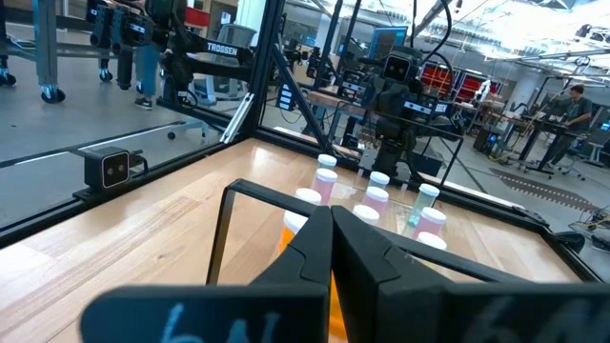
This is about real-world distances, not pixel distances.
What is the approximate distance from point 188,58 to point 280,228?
612mm

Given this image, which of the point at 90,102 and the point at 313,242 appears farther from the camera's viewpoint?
the point at 90,102

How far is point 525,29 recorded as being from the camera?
3.763m

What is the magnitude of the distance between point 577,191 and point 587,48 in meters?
1.723

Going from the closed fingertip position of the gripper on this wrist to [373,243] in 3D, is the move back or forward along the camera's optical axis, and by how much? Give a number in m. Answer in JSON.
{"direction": "back", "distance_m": 0.031}

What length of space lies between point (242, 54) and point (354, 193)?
1.598ft

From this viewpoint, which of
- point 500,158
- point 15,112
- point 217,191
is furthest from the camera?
point 500,158

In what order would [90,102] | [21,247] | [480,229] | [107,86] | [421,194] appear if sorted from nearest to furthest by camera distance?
1. [21,247]
2. [421,194]
3. [480,229]
4. [90,102]
5. [107,86]

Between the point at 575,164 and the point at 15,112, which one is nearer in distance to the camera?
the point at 15,112

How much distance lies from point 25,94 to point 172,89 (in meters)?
2.779

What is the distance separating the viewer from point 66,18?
9.599ft

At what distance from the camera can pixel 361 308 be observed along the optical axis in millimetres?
75

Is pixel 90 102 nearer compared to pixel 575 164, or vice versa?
pixel 90 102

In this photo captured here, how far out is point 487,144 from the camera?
4.261 metres

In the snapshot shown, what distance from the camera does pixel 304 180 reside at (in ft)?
2.037

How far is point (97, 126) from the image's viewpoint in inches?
96.18

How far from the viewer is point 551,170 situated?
14.207 ft

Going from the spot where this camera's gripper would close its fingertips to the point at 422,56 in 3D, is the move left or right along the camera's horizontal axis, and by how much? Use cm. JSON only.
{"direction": "right", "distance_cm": 21.6}

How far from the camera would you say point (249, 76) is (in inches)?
34.11

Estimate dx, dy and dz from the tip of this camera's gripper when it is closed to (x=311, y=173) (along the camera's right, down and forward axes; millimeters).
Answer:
(3, -14, 554)

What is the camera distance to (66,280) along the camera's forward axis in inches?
10.75

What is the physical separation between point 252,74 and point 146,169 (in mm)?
384

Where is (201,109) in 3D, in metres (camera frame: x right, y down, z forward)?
(-0.294, -0.178, 0.885)

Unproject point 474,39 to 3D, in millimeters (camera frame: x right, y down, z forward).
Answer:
(2161, -1684, 3926)

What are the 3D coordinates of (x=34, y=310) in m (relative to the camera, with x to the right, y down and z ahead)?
(-0.212, 0.109, 0.242)

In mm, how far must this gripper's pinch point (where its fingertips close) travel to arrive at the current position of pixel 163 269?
269

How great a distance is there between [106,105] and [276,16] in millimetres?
2895
